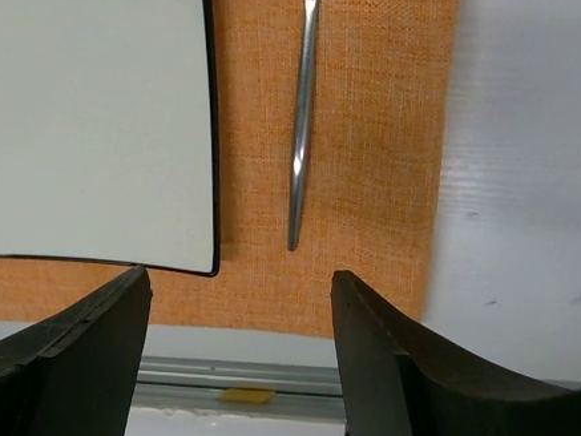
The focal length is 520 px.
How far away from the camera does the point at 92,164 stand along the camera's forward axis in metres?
0.273

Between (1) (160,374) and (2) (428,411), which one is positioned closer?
(2) (428,411)

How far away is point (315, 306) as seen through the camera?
311 millimetres

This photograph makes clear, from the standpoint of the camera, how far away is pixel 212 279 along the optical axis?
31.1cm

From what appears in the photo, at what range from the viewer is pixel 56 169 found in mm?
276

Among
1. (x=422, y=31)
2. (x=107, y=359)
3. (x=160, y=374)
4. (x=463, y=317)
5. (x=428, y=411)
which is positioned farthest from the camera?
(x=160, y=374)

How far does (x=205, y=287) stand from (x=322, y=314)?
0.072 meters

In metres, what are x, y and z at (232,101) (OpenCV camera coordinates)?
(-0.030, -0.059, 0.262)

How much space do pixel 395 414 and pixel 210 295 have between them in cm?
24.5

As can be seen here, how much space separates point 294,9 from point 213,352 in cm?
22.5

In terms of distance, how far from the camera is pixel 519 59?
9.90 inches

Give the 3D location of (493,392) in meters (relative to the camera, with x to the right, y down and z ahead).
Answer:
(0.025, 0.021, 0.065)

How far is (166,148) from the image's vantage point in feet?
0.873

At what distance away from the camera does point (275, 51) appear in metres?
0.249

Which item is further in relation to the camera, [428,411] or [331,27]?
[331,27]

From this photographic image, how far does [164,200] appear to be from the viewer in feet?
0.913

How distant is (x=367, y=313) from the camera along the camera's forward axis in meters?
0.107

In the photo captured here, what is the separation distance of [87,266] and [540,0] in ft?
0.910

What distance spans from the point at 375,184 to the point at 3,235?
0.215 meters

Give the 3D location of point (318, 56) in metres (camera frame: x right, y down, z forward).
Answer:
(0.013, -0.077, 0.249)

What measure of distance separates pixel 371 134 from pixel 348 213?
1.80 inches

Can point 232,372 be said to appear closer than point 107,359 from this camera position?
No

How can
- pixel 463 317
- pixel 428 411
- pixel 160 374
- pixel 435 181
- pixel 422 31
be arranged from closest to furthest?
pixel 428 411 → pixel 422 31 → pixel 435 181 → pixel 463 317 → pixel 160 374
